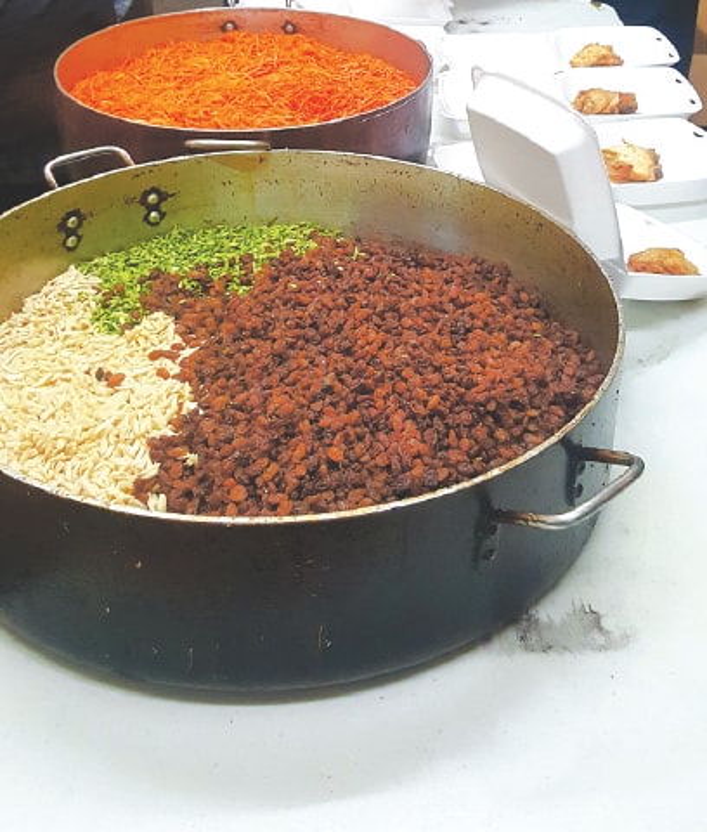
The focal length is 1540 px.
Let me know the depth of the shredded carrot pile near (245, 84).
1.68 metres

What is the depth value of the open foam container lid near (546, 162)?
1.40 metres

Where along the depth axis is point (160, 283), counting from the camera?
1.44 metres

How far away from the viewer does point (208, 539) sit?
1.06 metres

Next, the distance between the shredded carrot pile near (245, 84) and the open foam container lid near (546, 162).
0.42 metres

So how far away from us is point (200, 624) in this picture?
1.10 metres

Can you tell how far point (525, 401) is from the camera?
1.24 metres

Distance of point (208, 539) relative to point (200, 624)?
0.07 metres

